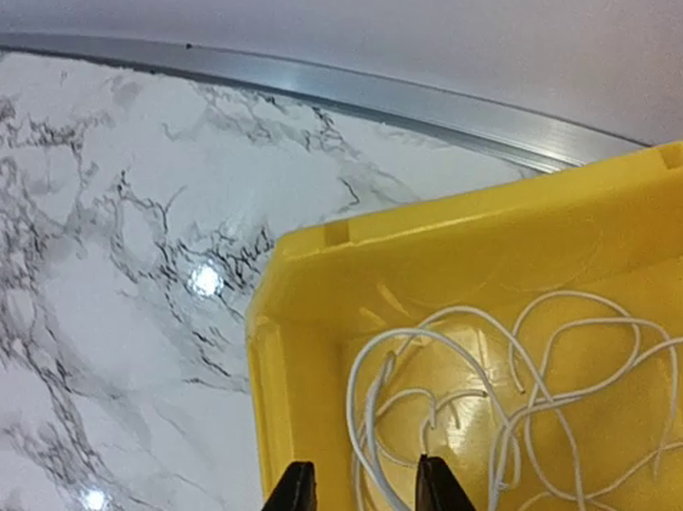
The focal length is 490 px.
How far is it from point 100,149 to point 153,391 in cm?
17.3

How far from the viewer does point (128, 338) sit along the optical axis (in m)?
0.239

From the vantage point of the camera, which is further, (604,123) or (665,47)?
(604,123)

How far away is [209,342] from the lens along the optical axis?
22.1 cm

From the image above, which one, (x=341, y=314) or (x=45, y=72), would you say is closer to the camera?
(x=341, y=314)

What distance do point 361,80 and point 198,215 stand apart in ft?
0.360

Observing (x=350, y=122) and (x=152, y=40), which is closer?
(x=350, y=122)

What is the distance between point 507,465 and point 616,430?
4.1 centimetres

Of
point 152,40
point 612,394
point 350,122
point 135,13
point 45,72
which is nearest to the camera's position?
point 612,394

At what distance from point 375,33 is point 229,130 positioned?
0.097m

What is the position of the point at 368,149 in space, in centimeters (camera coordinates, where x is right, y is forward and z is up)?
(1.3, 22.7, 4.9)

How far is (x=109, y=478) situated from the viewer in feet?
0.706

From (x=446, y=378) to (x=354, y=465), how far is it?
48 millimetres

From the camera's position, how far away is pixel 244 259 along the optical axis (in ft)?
0.753

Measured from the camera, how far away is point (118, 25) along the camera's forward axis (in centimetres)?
33.5

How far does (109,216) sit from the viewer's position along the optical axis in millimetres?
275

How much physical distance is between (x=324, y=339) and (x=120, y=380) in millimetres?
122

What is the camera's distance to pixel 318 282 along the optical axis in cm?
14.1

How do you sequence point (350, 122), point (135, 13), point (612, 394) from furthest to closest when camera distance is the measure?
point (135, 13), point (350, 122), point (612, 394)

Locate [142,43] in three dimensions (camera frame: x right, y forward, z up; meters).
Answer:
(-0.155, 0.336, 0.161)

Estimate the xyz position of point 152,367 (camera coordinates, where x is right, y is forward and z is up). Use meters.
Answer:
(-0.093, 0.228, -0.055)

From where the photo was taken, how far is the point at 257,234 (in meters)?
0.232

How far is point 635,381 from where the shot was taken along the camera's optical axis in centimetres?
15.2
